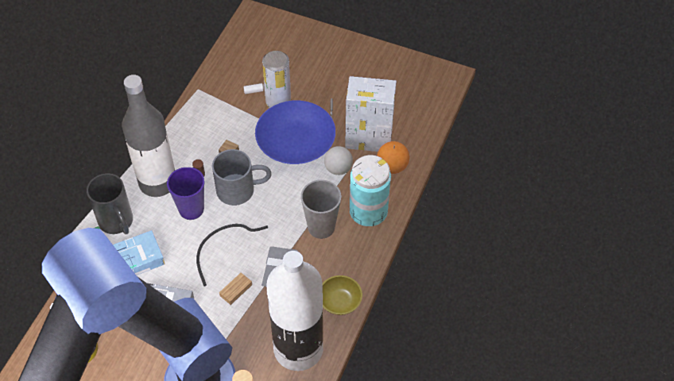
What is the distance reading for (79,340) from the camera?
4.140ft

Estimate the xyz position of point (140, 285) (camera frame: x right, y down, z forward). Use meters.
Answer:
(-0.250, 0.121, 1.267)

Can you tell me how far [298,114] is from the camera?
6.729 feet

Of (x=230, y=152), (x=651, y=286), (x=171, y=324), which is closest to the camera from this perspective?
(x=171, y=324)

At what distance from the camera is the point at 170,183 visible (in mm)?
1866

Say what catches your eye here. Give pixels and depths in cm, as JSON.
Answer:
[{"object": "can", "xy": [276, 78], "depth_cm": 198.3}, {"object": "bowl", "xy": [341, 294], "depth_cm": 182.7}]

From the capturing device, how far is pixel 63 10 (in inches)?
121.45

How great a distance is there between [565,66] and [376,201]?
1338 millimetres

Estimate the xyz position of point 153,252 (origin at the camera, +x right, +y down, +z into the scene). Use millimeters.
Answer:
(-338, 114, 1844)

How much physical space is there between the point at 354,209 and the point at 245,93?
39.0 cm

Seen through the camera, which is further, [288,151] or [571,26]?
[571,26]

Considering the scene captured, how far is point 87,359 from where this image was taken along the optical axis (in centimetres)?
128.4

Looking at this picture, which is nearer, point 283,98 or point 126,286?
point 126,286

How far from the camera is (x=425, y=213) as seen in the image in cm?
267.1

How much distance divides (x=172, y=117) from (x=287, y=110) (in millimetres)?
240

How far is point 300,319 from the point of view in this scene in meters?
1.58

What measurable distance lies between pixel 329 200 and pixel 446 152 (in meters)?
0.97

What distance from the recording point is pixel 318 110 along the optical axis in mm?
2040
